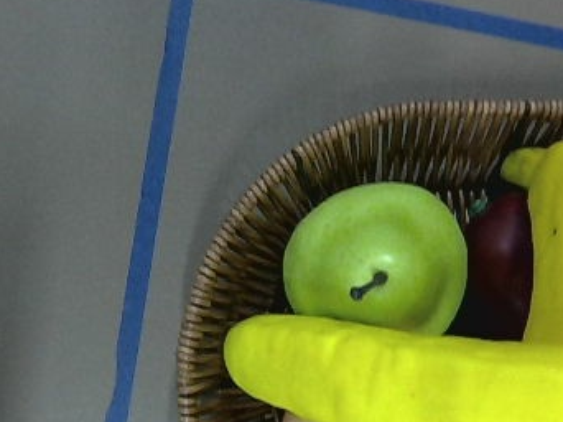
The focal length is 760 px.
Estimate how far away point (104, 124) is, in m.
0.350
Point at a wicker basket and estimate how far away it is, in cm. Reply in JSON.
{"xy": [448, 149], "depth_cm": 34.0}
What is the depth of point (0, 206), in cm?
34.5
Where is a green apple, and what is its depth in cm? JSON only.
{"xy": [379, 253], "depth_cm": 29.7}
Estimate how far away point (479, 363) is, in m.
0.231
